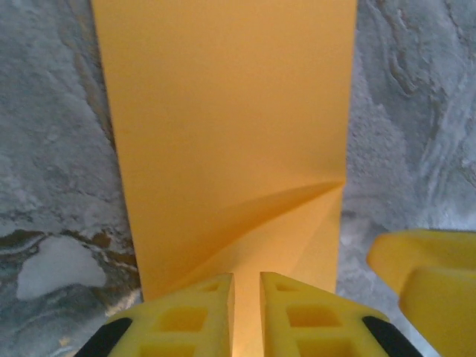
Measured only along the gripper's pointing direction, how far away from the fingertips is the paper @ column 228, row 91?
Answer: 2.9 cm
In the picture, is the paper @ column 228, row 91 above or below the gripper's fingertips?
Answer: above
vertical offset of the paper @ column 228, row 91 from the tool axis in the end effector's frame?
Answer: 5.6 cm up
